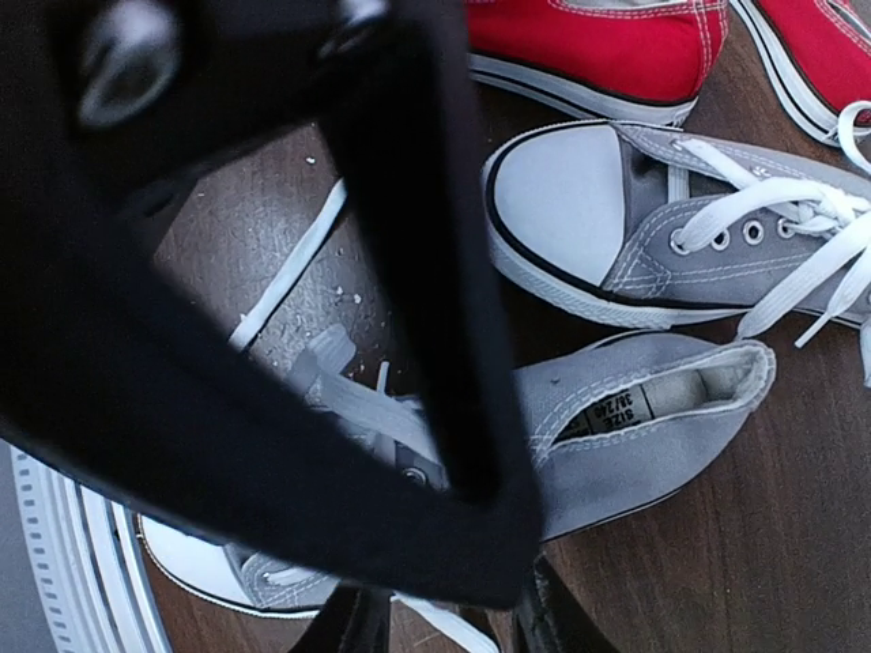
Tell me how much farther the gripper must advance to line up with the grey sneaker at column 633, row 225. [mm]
around 89 millimetres
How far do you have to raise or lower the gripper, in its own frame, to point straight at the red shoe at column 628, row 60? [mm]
124 millimetres up
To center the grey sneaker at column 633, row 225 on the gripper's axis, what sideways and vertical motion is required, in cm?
6.5 centimetres right, 5.8 centimetres up
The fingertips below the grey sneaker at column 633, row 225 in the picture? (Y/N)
Y
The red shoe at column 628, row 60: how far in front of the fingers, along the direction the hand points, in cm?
around 13.6 centimetres
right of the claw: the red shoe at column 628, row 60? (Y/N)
Y
